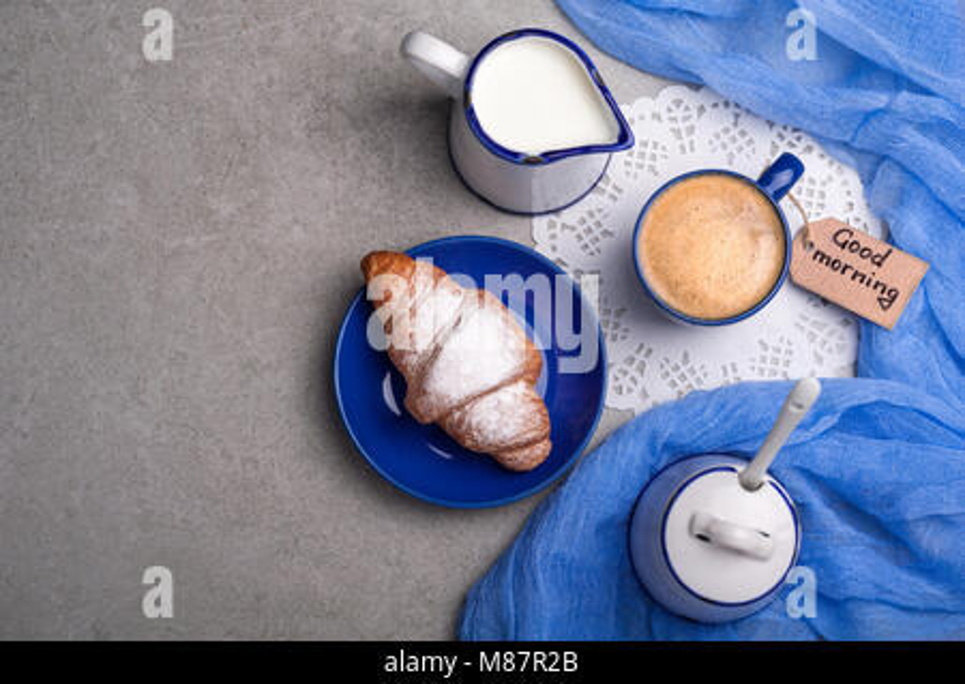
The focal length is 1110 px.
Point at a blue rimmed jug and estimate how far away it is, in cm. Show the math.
Position in the image: (517, 161)
Edge pixels: (404, 39), (592, 187)
Size in pixels = sqrt((592 - 404)**2 + (187 - 39)**2) = 239 px
Real size ~ 12.5 cm
Depth = focal length * real size / size in pixels = 1110 * 12.5 / 239 = 58.1 cm
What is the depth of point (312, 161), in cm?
63.9
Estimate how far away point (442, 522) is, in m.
0.627
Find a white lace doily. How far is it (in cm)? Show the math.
Position in the image: (622, 296)
Edge pixels: (674, 86), (730, 382)
Size in pixels = sqrt((730 - 674)**2 + (382 - 86)**2) = 301 px
Real size ~ 17.1 cm
Depth = focal length * real size / size in pixels = 1110 * 17.1 / 301 = 63.1 cm
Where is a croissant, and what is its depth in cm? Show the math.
Position in the image: (459, 359)
Edge pixels: (376, 251), (541, 462)
Size in pixels = sqrt((541 - 376)**2 + (462 - 251)**2) = 268 px
Real size ~ 14.1 cm
Depth = focal length * real size / size in pixels = 1110 * 14.1 / 268 = 58.4 cm
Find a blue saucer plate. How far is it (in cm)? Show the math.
Position in the image: (429, 442)
Edge pixels: (372, 464), (582, 299)
Size in pixels = sqrt((582 - 372)**2 + (464 - 299)**2) = 267 px
Real size ~ 14.7 cm
Depth = focal length * real size / size in pixels = 1110 * 14.7 / 267 = 61.1 cm
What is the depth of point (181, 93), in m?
0.643
